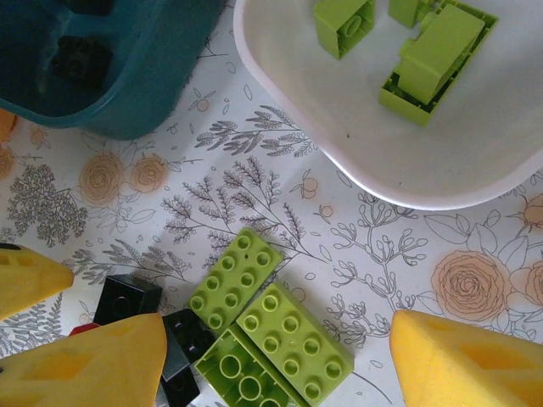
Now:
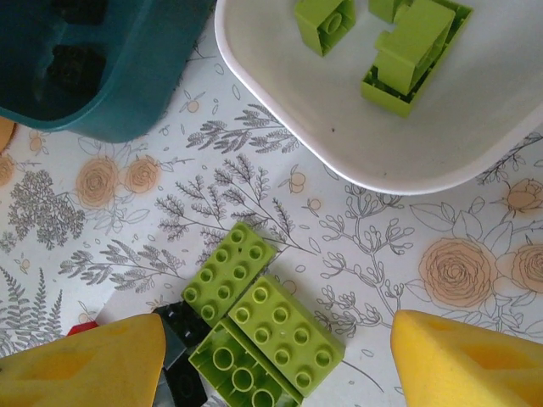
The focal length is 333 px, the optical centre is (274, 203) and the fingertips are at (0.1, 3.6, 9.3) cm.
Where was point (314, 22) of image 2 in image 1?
[334, 24]
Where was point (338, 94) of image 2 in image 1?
[354, 99]
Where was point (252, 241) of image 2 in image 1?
[259, 247]
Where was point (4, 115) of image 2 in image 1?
[4, 107]
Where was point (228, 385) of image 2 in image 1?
[234, 393]
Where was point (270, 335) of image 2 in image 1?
[279, 344]
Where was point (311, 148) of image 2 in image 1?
[327, 153]
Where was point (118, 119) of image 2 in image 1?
[125, 116]
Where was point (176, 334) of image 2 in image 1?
[181, 347]
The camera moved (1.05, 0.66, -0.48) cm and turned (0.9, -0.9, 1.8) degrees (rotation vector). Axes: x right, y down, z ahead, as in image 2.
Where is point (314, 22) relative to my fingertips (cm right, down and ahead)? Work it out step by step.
Match in image 1: (334, 24)
Lens distortion: small
Without the rotation = (334, 24) rotated by (-0.9, 0.9, -1.8) degrees = (333, 28)
Shift in x = 333 - 314 = 19 px
Pixels from centre = 333 - 274 = 59 px
Depth = (focal length · move right - pixels from centre · move ahead) / shift = (333 · 1.05 - 59 · (-0.48)) / 19 = (349.65 - (-28.32)) / 19 = 377.97 / 19 = 19.9 cm
Right of the camera = (x - centre x) · depth / focal length = (314 - 274) · 19.9 / 333 = 2.4 cm
Down from the camera = (y - centre y) · depth / focal length = (22 - 203) · 19.9 / 333 = -10.8 cm
Offset = (right, down, depth) - fingertips = (2.4, -10.8, 19.9) - (0.1, 3.6, 9.3) = (2.3, -14.4, 10.6) cm
Between the fingers? no
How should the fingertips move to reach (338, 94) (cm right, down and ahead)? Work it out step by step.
Match in image 1: (354, 99)
Lens distortion: small
Without the rotation = (354, 99) rotated by (-0.9, 0.9, -1.8) degrees = (356, 102)
Shift in x = 356 - 338 = 18 px
Pixels from centre = 356 - 274 = 82 px
Depth = (focal length · move right - pixels from centre · move ahead) / shift = (333 · 1.05 - 82 · (-0.48)) / 18 = (349.65 - (-39.36)) / 18 = 389.01 / 18 = 21.6 cm
Right of the camera = (x - centre x) · depth / focal length = (338 - 274) · 21.6 / 333 = 4.2 cm
Down from the camera = (y - centre y) · depth / focal length = (94 - 203) · 21.6 / 333 = -7.1 cm
Offset = (right, down, depth) - fingertips = (4.2, -7.1, 21.6) - (0.1, 3.6, 9.3) = (4.1, -10.7, 12.3) cm
Between the fingers? no
